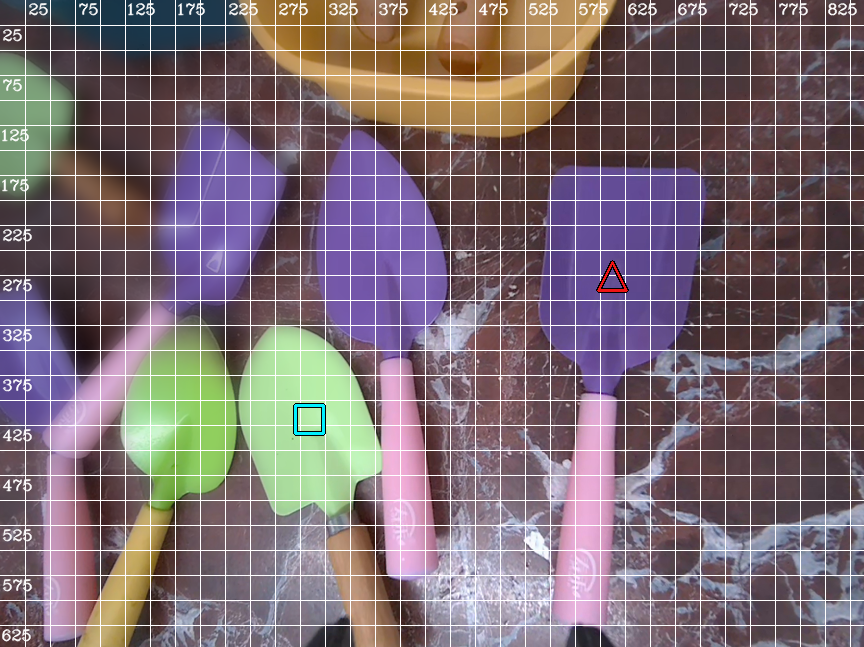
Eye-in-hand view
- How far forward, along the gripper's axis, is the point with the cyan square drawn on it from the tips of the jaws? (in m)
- 0.167 m.
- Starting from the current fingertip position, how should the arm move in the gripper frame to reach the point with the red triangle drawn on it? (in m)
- Right 0.074 m, then up 0.028 m, then forward 0.162 m.
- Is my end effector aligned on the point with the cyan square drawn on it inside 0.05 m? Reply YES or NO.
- NO.
